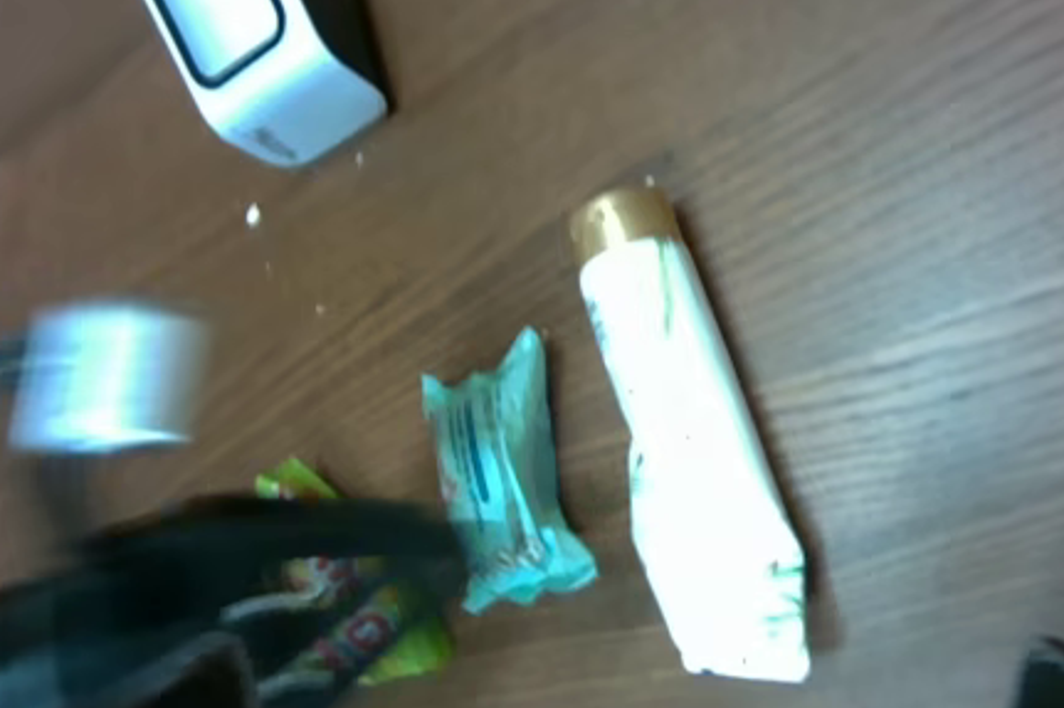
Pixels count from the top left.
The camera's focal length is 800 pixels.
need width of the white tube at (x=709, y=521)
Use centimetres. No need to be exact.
Close to 5 centimetres.
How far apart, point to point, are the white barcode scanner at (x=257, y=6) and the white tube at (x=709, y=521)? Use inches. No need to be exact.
It comes to 13 inches.
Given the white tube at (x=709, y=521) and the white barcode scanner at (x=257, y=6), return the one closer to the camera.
Going with the white tube.
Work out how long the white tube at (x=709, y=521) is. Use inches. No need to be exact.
Estimated 8 inches.
